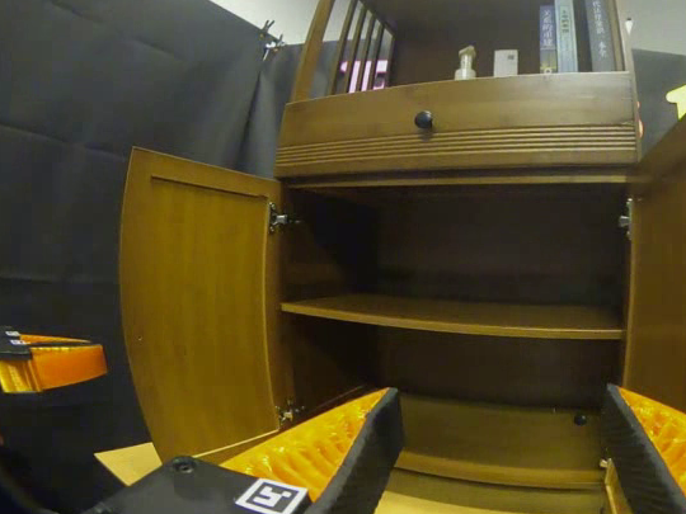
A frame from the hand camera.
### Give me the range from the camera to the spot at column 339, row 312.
23.9 in.

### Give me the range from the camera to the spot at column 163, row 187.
20.5 in.

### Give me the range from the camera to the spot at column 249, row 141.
55.5 in.

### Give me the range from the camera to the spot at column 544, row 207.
30.3 in.

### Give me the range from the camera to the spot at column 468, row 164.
19.4 in.

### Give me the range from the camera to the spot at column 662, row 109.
37.4 in.

